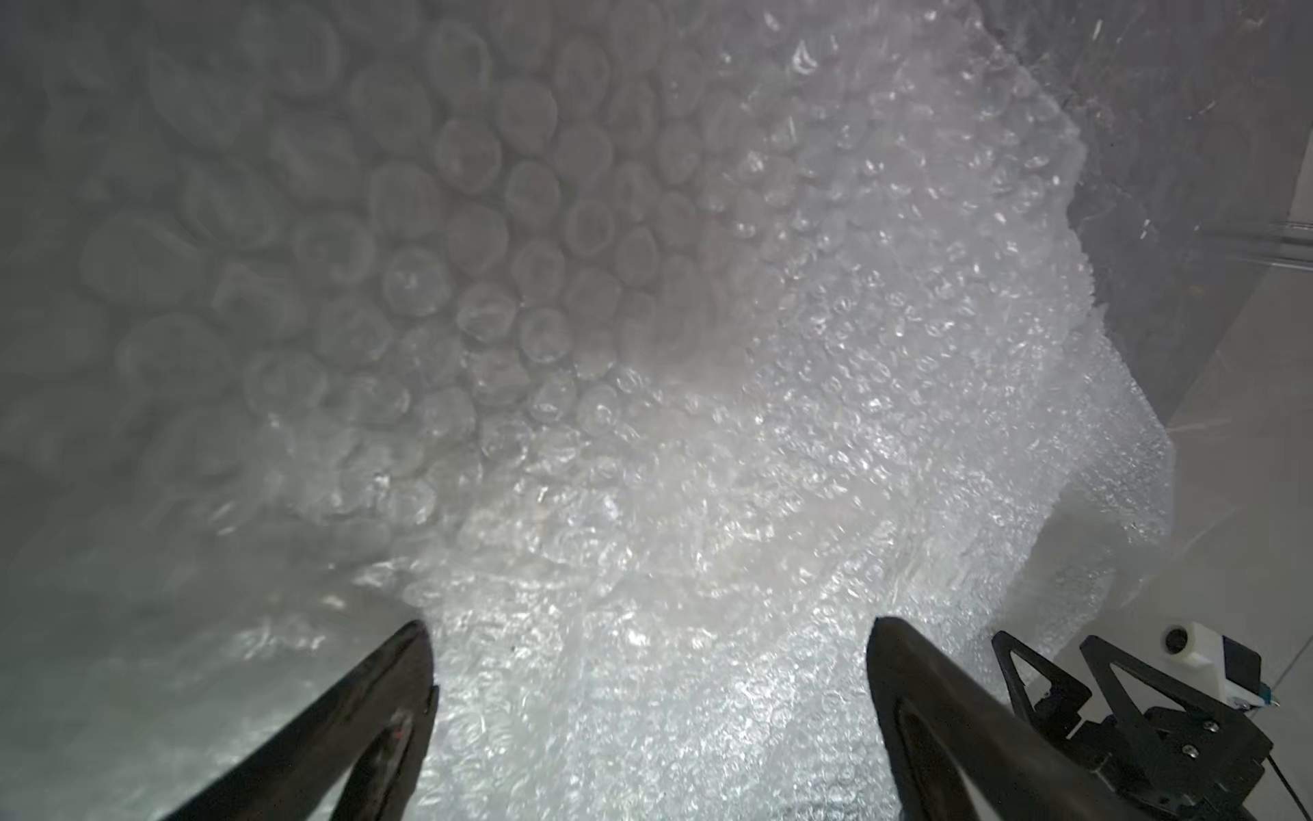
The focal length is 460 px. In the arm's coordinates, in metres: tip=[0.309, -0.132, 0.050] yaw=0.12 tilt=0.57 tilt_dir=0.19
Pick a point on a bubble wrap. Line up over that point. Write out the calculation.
Bubble wrap: pixel (581, 326)
Where the gripper would land: (589, 562)
Error right in the image: about 0.002 m
Error up in the image: about 0.059 m
Image right, in the arm's axes = (cos(yaw), sin(yaw)) = (cos(0.12), sin(0.12)) = (0.993, 0.120)
Image up, in the arm's axes = (-sin(yaw), cos(yaw)) = (-0.120, 0.993)
Move = error right * image right + error up * image up = 0.002 * (0.993, 0.120) + 0.059 * (-0.120, 0.993) = (-0.005, 0.059) m
Goal = tip + move = (0.309, -0.132) + (-0.005, 0.059) = (0.304, -0.073) m
Distance to move = sqrt((-0.005)^2 + 0.059^2) = 0.059 m
Lined up before moving (within 0.02 m)? 0.059 >= 0.02, so no
